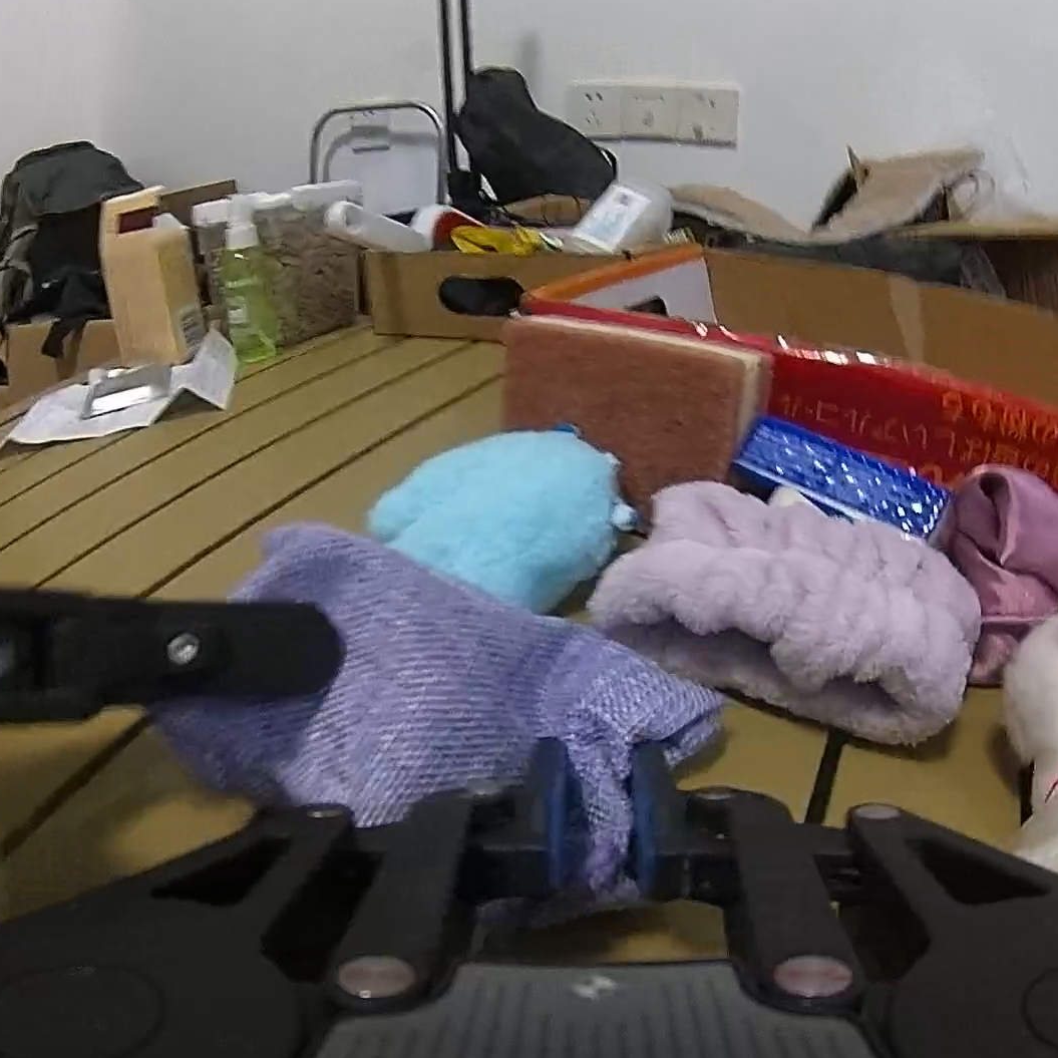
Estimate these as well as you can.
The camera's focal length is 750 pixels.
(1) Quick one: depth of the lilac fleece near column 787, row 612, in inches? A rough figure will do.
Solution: 7 inches, roughly.
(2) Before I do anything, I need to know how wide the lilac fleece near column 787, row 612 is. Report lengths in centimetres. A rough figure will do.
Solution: 5 centimetres, roughly.
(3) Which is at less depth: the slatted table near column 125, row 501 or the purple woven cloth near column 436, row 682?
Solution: The purple woven cloth is closest.
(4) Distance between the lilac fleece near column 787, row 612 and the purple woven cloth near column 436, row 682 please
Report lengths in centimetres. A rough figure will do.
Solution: The distance is about 9 centimetres.
